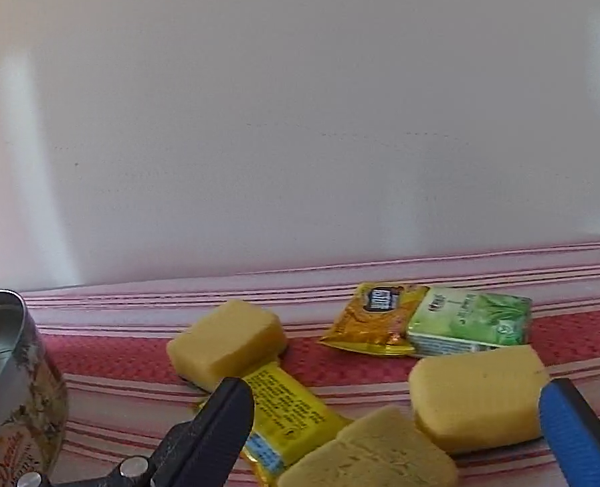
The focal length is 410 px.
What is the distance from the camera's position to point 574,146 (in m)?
0.301

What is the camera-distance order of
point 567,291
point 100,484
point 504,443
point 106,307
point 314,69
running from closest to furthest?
point 100,484 < point 504,443 < point 567,291 < point 314,69 < point 106,307

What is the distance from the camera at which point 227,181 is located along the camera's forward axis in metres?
0.362

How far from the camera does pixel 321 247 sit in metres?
0.375

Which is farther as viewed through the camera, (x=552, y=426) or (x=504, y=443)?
(x=504, y=443)

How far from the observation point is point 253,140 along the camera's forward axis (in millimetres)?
344

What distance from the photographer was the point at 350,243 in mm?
369

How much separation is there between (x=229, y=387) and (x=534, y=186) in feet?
1.067

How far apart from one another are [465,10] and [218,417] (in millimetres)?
324

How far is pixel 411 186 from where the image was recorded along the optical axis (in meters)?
0.341

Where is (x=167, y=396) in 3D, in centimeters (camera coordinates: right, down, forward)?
(-8.7, 9.3, 24.2)

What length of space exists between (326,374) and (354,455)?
0.090 m

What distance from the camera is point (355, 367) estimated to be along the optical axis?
241 mm

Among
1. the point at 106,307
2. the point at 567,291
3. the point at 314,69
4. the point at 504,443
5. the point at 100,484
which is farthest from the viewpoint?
the point at 106,307

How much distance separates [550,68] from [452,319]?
233 millimetres

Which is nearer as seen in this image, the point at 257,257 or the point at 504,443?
the point at 504,443

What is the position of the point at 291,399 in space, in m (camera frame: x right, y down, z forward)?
(-0.006, 0.077, 0.199)

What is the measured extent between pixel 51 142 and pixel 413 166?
0.361 meters

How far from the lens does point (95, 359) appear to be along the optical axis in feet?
0.956

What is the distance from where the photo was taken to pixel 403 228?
357mm

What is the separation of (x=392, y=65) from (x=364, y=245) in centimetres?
15.9

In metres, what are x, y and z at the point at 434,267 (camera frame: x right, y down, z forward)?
(0.112, 0.020, 0.335)

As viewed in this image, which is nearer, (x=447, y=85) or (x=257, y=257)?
(x=447, y=85)
